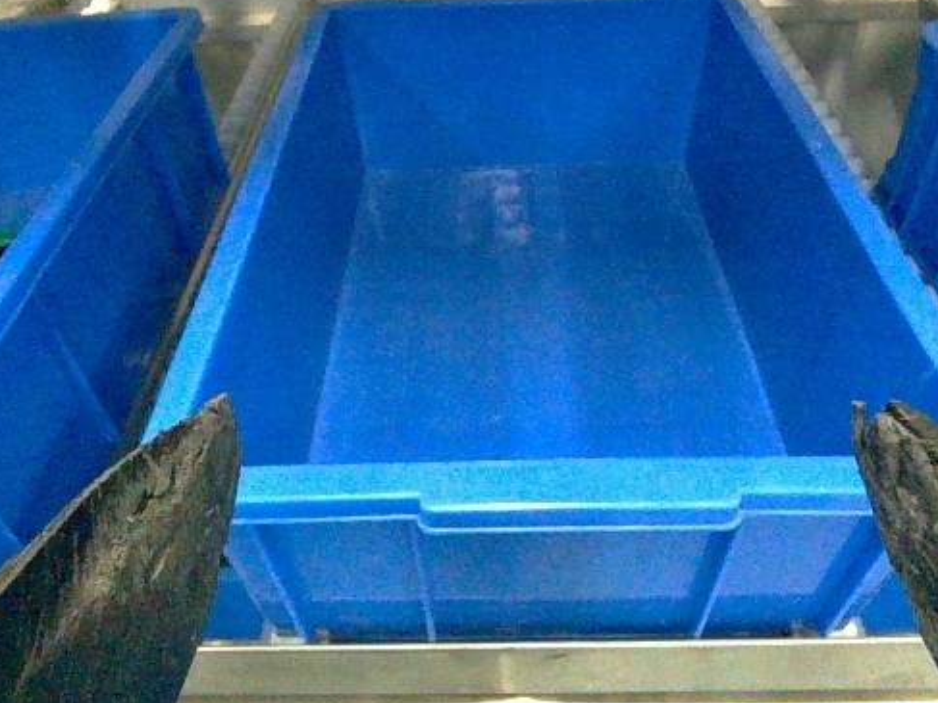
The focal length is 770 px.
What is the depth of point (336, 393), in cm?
54.9
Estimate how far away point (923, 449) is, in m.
0.087
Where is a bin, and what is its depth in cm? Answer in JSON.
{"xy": [553, 297], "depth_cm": 63.1}
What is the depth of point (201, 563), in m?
0.090
